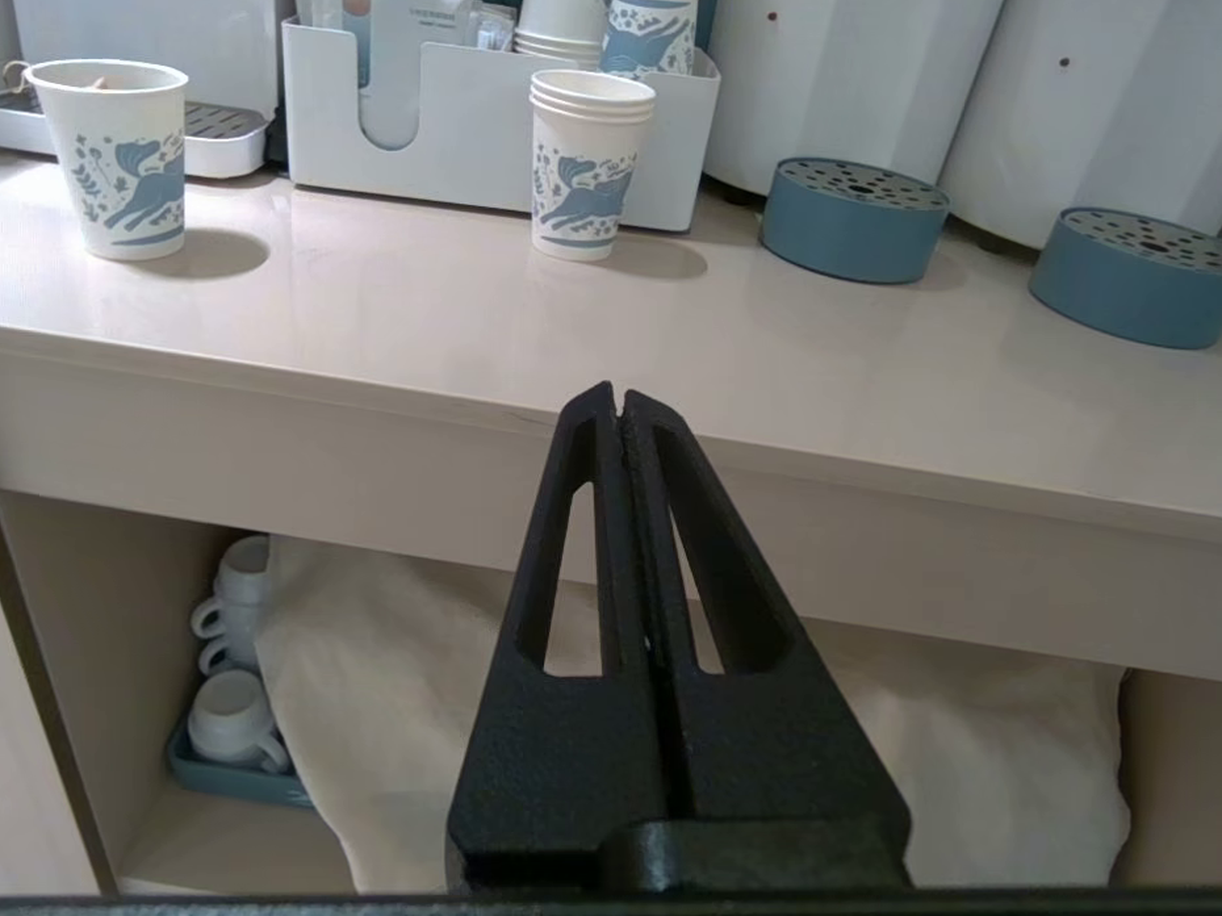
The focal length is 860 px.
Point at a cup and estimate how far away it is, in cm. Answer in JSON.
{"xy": [108, 99], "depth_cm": 40.9}
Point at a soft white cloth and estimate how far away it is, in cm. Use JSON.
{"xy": [991, 720], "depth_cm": 64.3}
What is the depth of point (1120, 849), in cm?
66.2
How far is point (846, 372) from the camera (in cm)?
44.9
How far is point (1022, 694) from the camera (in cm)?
66.2
